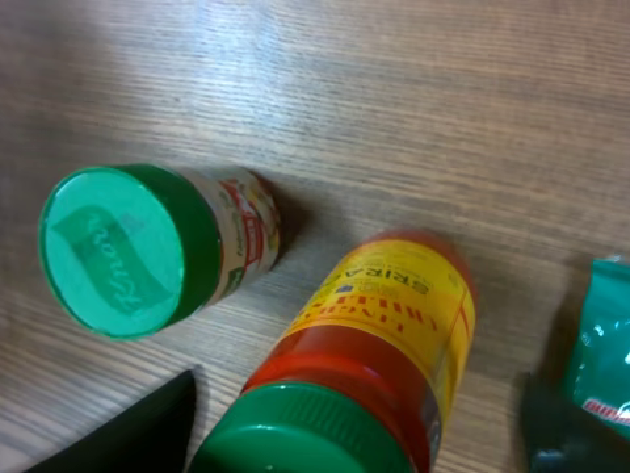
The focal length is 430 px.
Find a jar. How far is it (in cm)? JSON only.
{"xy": [159, 235], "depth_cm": 14.8}
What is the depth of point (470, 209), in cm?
20.1
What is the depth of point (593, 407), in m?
0.187
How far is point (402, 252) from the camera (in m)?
0.156
